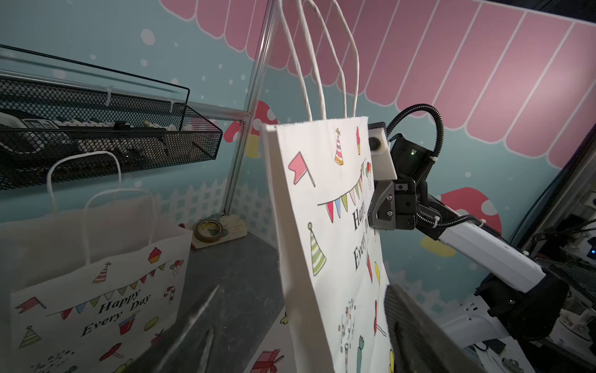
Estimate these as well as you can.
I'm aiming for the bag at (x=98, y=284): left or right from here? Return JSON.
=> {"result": "left"}
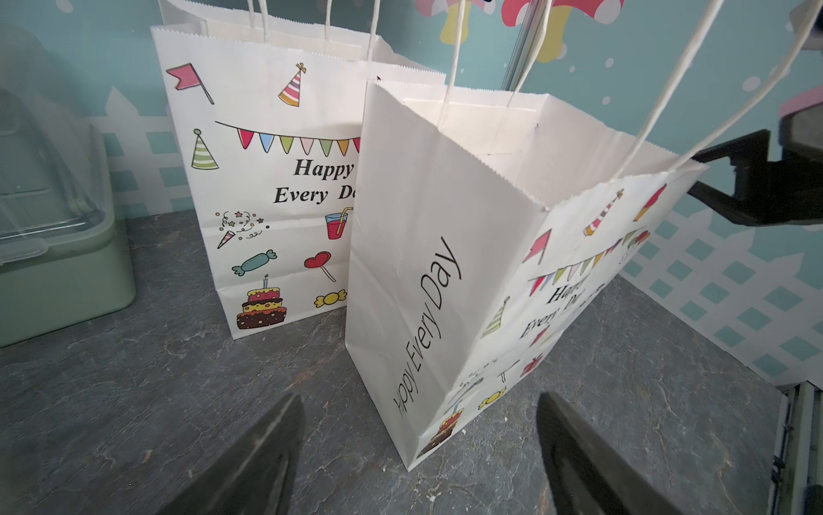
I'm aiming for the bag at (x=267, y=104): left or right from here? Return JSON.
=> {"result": "left"}
